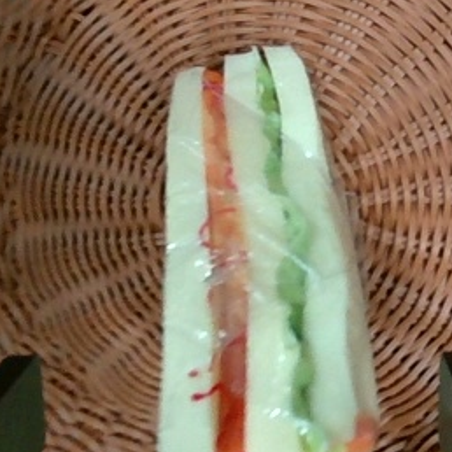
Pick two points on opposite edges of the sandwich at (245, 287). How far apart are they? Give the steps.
Physical span ≈ 5.1 cm
Edges: (165, 287), (360, 287)
Apparent span = 360 - 165 = 195 px
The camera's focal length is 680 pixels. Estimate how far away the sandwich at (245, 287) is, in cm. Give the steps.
Depth = focal length × physical span / apparent span = 680 × 5.1 / 195 = 17.8 cm
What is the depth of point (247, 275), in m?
0.174
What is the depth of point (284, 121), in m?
0.219
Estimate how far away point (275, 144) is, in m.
0.211
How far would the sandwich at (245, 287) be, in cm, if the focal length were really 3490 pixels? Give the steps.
Depth = focal length × physical span / apparent span = 3490 × 5.1 / 195 = 91.3 cm
